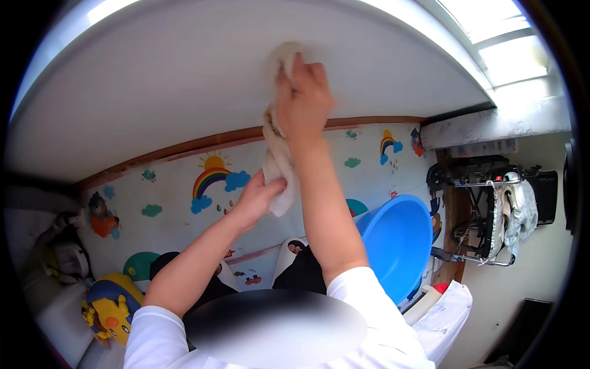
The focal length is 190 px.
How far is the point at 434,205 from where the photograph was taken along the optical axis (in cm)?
104.7

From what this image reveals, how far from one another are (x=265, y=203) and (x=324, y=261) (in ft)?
0.440

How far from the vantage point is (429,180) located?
98.2 cm

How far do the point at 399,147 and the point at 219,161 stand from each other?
2.999 feet

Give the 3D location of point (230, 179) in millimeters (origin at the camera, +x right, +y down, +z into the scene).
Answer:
(-214, -28, 640)

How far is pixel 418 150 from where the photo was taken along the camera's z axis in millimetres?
976

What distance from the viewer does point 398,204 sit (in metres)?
0.663

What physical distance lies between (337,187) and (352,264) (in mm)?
126

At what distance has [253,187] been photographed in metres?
0.301

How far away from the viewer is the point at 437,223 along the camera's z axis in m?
1.043

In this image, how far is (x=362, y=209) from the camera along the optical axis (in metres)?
0.823

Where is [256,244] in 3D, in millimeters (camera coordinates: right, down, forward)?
(-130, 209, 669)

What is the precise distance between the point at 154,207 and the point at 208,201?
218 mm

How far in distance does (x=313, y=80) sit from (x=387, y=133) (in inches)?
33.51

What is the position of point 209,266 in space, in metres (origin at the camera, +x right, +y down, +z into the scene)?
(-0.134, 0.130, 0.268)

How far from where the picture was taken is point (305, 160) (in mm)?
261

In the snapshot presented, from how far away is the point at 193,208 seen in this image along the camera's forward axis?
576mm
